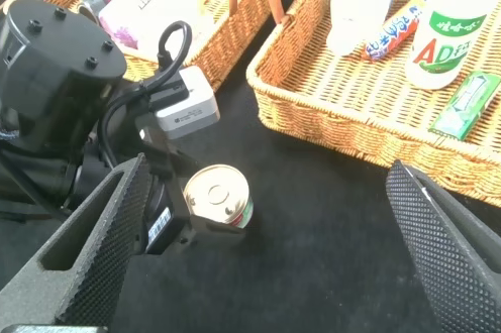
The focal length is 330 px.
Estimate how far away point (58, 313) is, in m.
0.069
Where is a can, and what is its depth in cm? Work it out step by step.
Position in the image: (217, 190)
Endpoints: (187, 182), (252, 203)
Size in the image = sqrt((252 - 187)**2 + (203 - 182)**2) = 68 px
Actual size ~ 6.8 cm
Depth = focal length * actual size / size in the image = 330 * 6.8 / 68 = 33.0 cm
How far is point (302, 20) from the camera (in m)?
0.379
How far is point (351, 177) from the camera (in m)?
0.329
